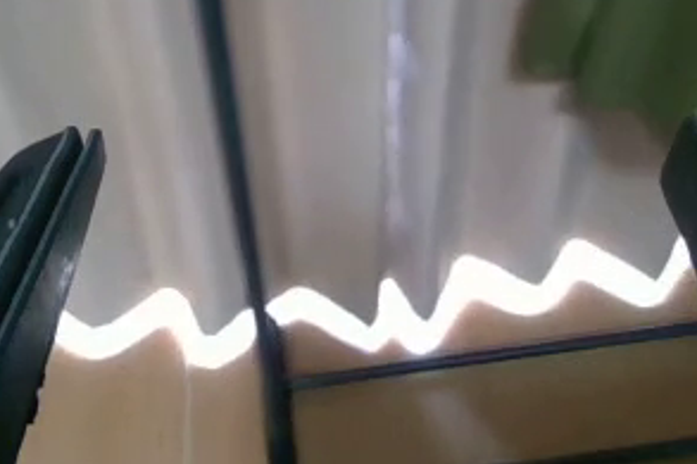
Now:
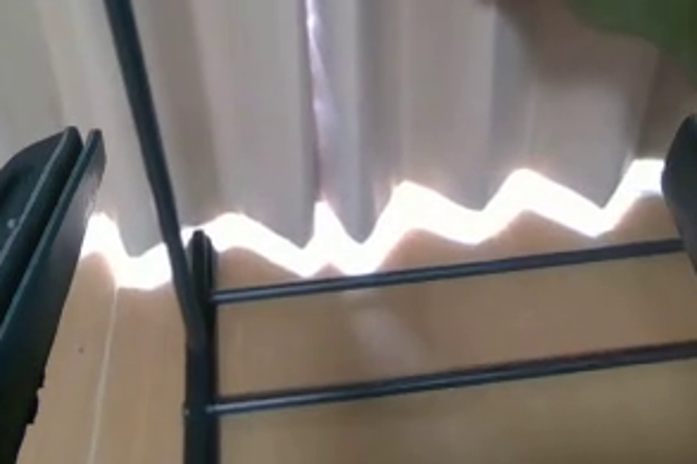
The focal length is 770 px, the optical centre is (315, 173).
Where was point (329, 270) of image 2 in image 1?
[393, 346]
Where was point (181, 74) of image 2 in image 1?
[258, 178]
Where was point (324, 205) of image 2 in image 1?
[391, 282]
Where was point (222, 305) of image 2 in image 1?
[297, 391]
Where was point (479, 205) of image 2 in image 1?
[537, 279]
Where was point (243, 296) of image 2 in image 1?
[318, 381]
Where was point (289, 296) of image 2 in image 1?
[361, 380]
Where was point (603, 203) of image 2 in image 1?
[655, 274]
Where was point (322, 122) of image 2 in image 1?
[395, 220]
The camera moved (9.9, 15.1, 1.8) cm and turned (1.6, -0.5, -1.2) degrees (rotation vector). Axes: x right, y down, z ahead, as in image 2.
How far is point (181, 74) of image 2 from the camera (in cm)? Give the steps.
Same point in image 1: (258, 178)
Lens distortion: small
Without the rotation = (258, 178) rotated by (-1.6, 0.5, 1.2) degrees = (264, 198)
Shift in y = 198 − 74 = 124 px
Pixels from centre = 198 − 173 = 25 px
Depth = (focal length × move down − pixels from centre × move ahead) / shift = (770 × 15.1 − 25 × 1.8) / 124 = (11627 − 45) / 124 = 11582 / 124 = 93.4 cm
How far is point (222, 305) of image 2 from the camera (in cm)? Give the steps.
Same point in image 1: (297, 391)
Lens distortion: small
Without the rotation = (297, 391) rotated by (-1.6, 0.5, 1.2) degrees = (299, 414)
Shift in y = 414 − 305 = 109 px
Pixels from centre = 414 − 173 = 241 px
Depth = (focal length × move down − pixels from centre × move ahead) / shift = (770 × 15.1 − 241 × 1.8) / 109 = (11627 − 433.8) / 109 = 11193.2 / 109 = 102.7 cm
